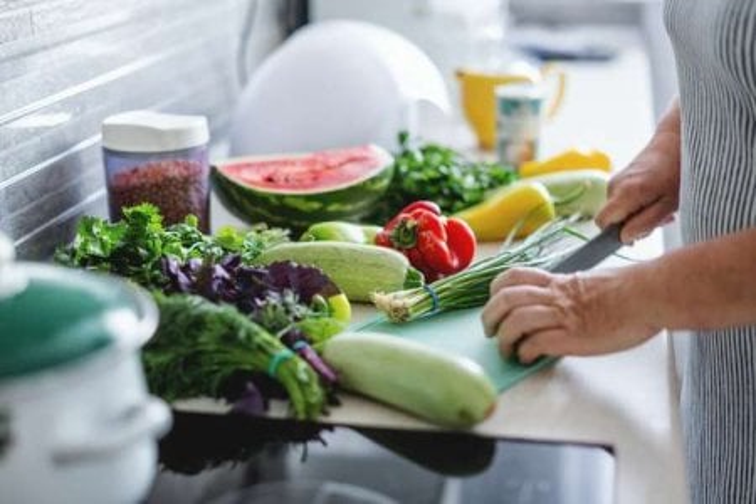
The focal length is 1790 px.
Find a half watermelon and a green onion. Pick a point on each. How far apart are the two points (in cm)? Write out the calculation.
Half watermelon: pixel (304, 185), depth ~ 216.0 cm
Green onion: pixel (477, 276), depth ~ 191.1 cm
Difference across the image ~ 22.1 cm
Depth difference = 216.0 - 191.1 = 24.9 cm
Total distance = sqrt(difference across the image**2 + depth difference**2) = sqrt(22.1**2 + 24.9**2) = 33.3 cm
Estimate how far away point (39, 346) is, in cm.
139.5
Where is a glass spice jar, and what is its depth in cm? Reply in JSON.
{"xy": [158, 165], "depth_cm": 199.9}
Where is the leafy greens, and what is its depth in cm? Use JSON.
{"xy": [439, 178], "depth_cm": 222.9}
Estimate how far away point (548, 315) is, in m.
1.707
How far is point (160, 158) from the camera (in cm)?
199.6
